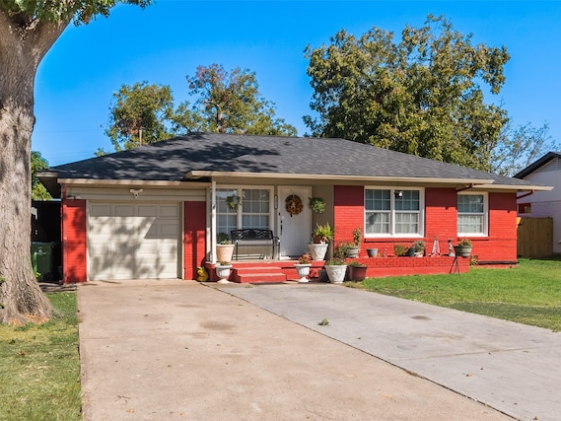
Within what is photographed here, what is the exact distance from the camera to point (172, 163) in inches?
644

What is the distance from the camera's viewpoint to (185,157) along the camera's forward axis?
17.1 meters

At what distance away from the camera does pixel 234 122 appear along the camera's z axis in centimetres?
3715

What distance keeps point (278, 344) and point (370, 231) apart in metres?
10.1

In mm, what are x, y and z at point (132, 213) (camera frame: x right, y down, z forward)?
(-3924, 78, 15223)

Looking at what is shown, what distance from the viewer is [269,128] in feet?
122

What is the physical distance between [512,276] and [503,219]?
12.2 feet

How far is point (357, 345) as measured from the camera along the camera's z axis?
725 cm

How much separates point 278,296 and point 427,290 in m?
3.57

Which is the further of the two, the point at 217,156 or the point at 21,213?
the point at 217,156

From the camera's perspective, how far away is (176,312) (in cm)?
990

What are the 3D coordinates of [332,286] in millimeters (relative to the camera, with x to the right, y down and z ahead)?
(1285, 1867, 14118)

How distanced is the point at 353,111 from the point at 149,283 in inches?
703

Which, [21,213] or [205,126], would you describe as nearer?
[21,213]

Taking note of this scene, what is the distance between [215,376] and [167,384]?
1.70 ft

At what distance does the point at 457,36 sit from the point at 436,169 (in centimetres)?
1640

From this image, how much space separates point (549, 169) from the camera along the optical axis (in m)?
26.1

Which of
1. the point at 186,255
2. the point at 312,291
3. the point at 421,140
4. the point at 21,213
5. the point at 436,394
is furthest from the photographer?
the point at 421,140

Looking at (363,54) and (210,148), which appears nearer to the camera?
(210,148)

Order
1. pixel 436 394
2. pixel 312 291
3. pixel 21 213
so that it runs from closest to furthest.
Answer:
pixel 436 394, pixel 21 213, pixel 312 291

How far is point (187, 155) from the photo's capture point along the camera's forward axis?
1733 cm

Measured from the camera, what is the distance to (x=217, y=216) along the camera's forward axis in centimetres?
1630

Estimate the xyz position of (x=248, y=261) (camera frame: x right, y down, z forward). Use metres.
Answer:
(-0.88, 1.43, 16.05)
